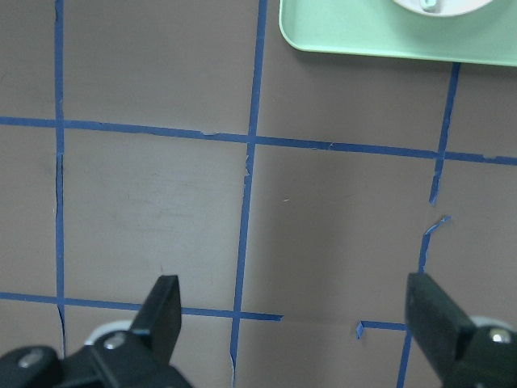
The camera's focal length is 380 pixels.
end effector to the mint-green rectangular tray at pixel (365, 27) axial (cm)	33
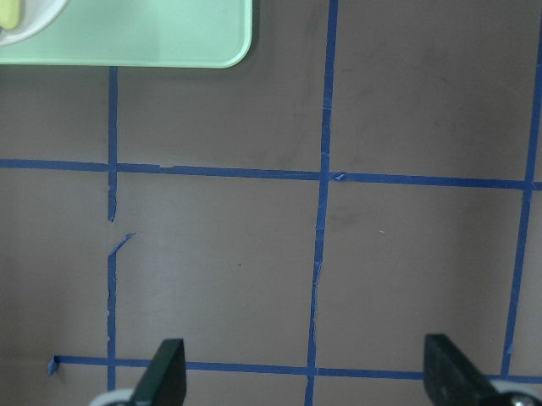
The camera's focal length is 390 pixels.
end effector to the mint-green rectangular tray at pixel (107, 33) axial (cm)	29
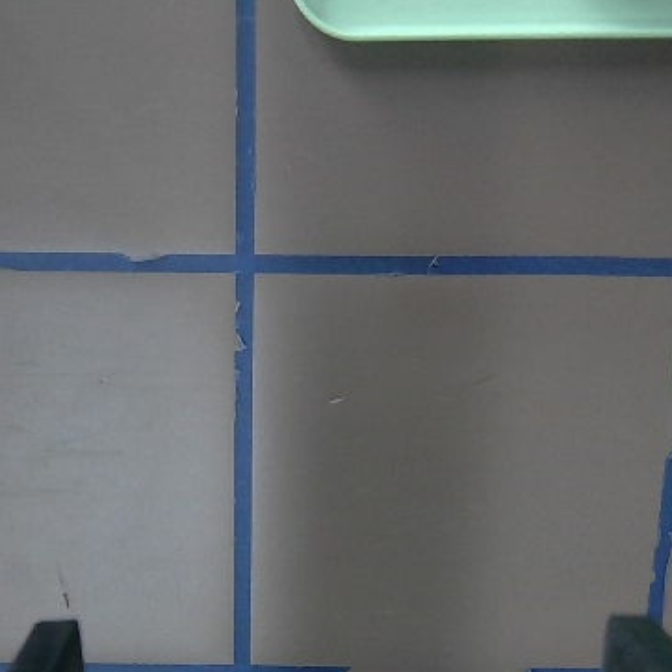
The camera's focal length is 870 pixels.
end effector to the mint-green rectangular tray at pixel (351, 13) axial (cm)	32
